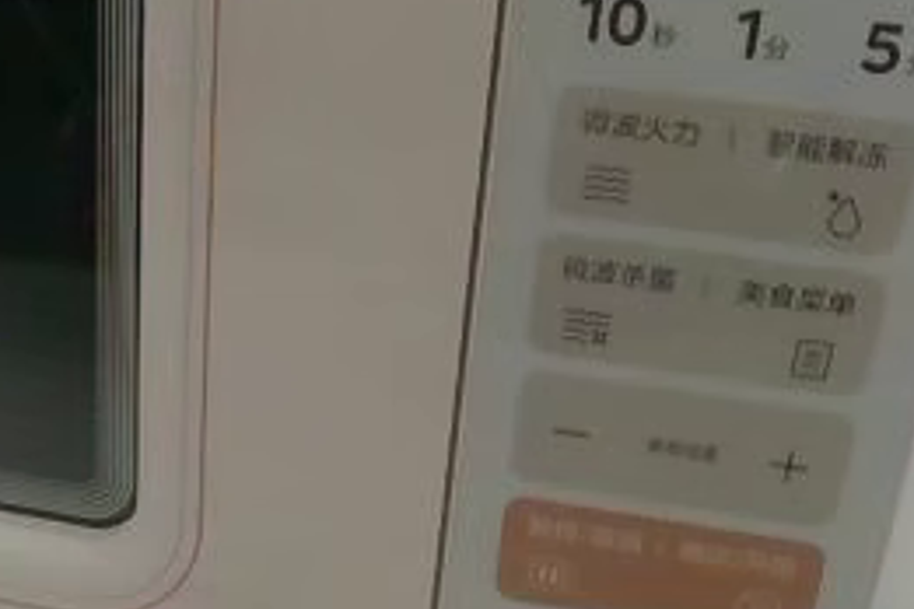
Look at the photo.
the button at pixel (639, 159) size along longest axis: 58 millimetres.
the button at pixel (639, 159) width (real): 21 millimetres.
